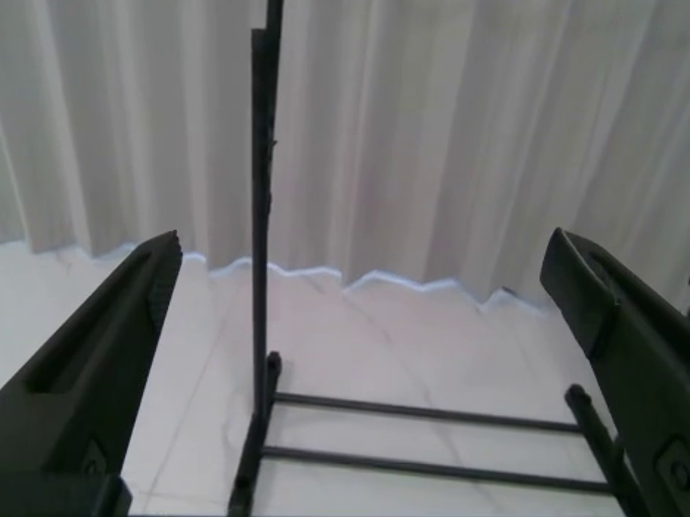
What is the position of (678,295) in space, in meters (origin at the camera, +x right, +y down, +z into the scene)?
(0.997, 0.110, 1.457)

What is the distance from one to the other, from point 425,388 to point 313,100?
0.784m

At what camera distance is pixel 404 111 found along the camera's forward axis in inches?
50.30

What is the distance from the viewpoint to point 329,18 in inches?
45.83

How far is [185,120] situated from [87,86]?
10.73 inches

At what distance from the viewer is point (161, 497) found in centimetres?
82.3

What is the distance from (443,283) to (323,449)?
730 millimetres

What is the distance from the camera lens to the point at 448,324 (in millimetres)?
1360

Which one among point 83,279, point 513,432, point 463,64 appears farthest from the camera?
point 83,279

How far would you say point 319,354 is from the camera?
1.193m

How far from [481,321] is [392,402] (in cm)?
43.8

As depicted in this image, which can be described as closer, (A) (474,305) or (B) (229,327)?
(B) (229,327)

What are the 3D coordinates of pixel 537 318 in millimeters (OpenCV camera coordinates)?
(568, 180, 1431)

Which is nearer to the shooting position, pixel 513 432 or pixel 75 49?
pixel 513 432

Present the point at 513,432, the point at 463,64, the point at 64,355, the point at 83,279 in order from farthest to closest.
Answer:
the point at 83,279 → the point at 463,64 → the point at 513,432 → the point at 64,355

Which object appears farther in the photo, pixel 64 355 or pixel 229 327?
pixel 229 327

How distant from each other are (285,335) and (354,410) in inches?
11.77

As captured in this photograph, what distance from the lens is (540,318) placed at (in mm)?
1433

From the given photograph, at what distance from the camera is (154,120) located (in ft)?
4.266

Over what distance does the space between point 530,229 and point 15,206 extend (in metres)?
1.551

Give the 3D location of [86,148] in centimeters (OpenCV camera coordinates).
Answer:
(-73.7, -31.5, 132.5)

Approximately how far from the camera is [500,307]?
4.792 feet

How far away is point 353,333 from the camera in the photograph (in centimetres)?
128.2
